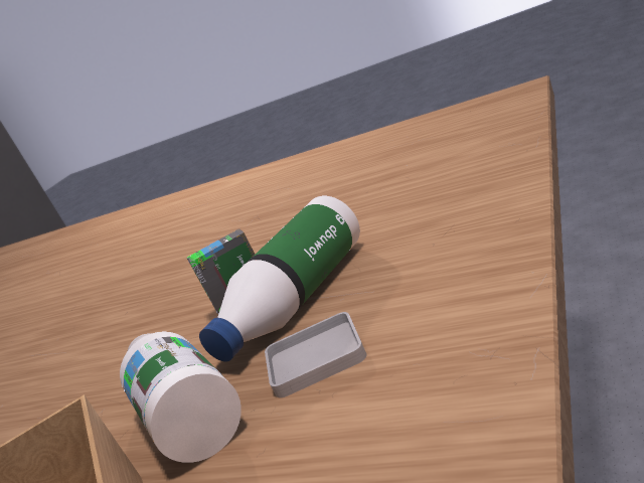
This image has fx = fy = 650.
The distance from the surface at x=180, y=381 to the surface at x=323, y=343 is 4.5 inches.
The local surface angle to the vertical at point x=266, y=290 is 30 degrees.
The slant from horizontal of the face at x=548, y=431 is 0 degrees.
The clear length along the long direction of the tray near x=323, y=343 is 2.5 inches.
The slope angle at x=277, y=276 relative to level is 54 degrees.
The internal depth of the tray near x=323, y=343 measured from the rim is 0.3 inches.
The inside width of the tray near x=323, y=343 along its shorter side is 2.0 inches.
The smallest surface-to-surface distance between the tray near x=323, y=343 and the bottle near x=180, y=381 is 1.0 inches.
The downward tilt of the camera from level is 22 degrees.
